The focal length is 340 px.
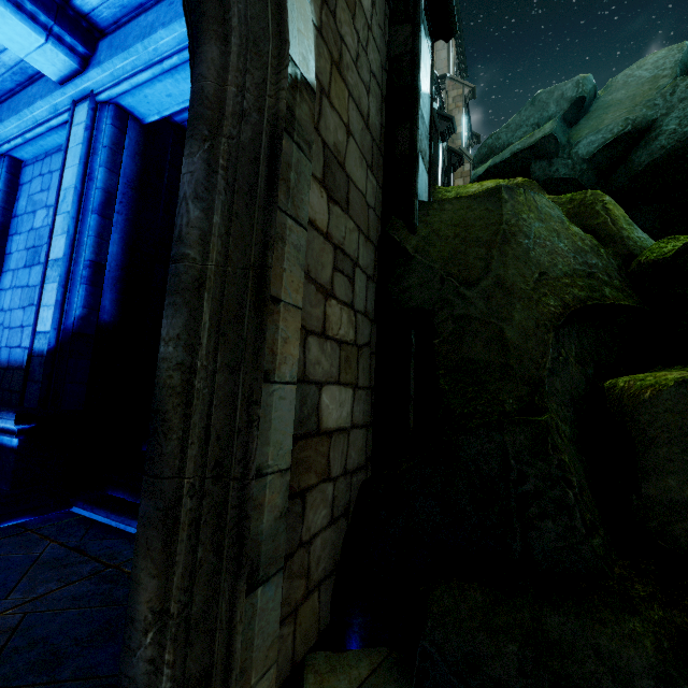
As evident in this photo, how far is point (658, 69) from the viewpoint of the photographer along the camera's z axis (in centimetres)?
1020

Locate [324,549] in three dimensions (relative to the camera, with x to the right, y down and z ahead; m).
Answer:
(-0.13, 1.38, 2.31)

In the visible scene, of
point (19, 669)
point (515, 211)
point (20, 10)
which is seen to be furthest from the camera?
point (20, 10)

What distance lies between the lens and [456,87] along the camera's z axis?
68.1 ft

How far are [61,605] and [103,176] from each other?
4.99 m

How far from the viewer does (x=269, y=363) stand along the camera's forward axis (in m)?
1.67

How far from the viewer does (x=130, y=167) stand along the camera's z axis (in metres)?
5.09

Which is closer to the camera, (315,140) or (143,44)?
(315,140)

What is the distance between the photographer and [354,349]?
9.11ft

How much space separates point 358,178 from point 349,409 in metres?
1.94

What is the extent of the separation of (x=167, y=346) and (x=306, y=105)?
5.21 ft

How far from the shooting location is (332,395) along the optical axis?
244 centimetres

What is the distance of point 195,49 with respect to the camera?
191 centimetres

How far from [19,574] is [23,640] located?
0.97 metres

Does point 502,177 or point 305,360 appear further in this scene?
point 502,177

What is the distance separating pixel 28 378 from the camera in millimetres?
4504

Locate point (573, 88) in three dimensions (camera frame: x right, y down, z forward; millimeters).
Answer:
(7339, -8164, 11000)

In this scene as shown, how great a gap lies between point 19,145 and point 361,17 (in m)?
6.49

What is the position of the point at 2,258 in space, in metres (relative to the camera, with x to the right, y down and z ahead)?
(-6.10, -1.53, 6.15)

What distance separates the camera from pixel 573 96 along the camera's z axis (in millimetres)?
11016

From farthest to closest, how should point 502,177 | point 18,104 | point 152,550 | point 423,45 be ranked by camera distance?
point 502,177, point 18,104, point 423,45, point 152,550

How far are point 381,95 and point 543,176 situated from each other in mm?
11109

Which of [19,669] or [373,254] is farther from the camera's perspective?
[373,254]
